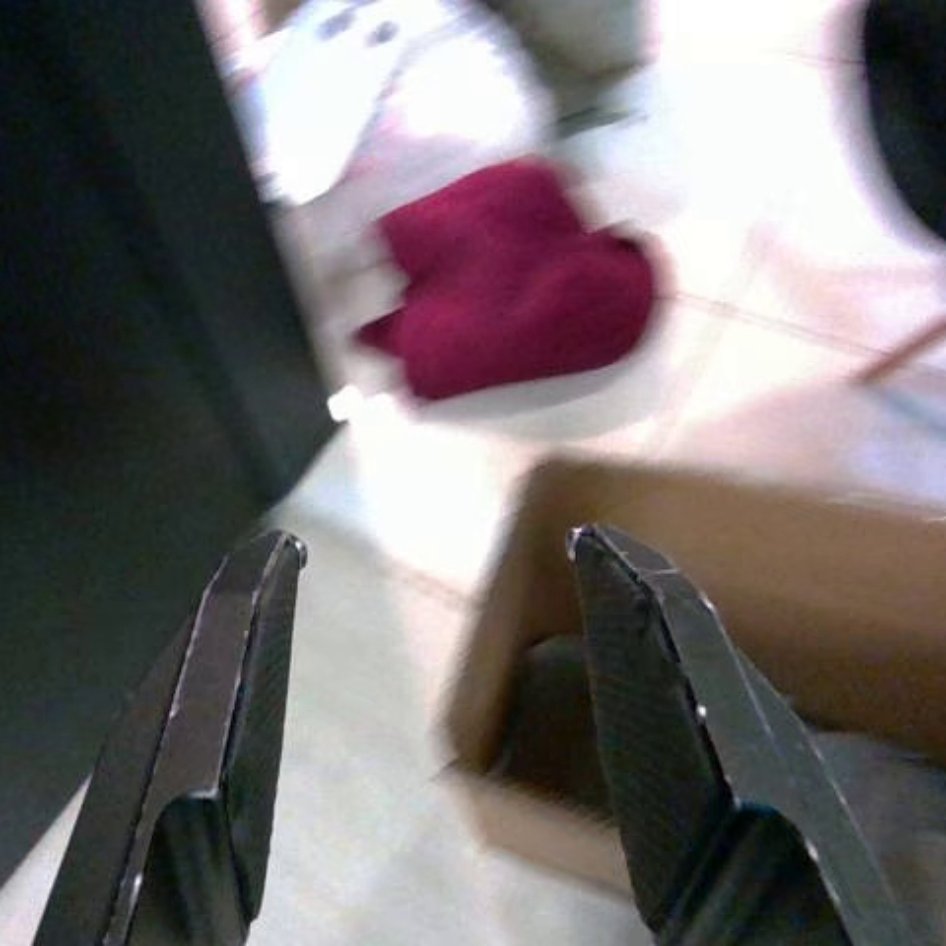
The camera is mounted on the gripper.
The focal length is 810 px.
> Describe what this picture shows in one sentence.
A blurry view between two dark gripper fingers shows a crumpled dark red cloth, an open brown box and a white shoe-like item on a pale tiled floor.
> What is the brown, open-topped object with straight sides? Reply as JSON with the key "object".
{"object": "box"}
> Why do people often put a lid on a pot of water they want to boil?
The lid traps heat, so the water boils sooner.
> What does the red cloth at pixel (513, 286) measure across?
30.9 cm.
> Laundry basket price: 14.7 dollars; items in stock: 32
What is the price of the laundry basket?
14.7 dollars
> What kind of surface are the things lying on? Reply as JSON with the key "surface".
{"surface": "pale tiled floor"}
